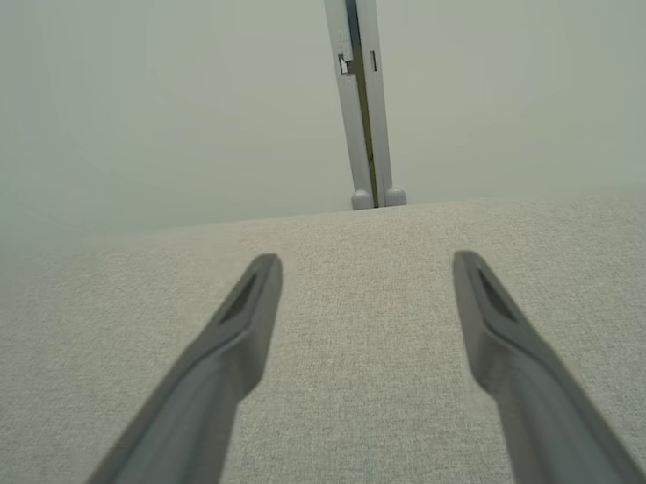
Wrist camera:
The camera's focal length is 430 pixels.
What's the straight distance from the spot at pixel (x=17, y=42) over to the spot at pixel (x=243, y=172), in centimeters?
48.0 cm
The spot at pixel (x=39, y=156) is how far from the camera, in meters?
0.940 m
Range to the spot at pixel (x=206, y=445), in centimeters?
7.0 cm
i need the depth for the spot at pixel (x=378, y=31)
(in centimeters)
73.0 cm
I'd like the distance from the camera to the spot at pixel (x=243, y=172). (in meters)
0.900 m
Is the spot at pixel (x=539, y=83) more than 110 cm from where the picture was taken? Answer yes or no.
no
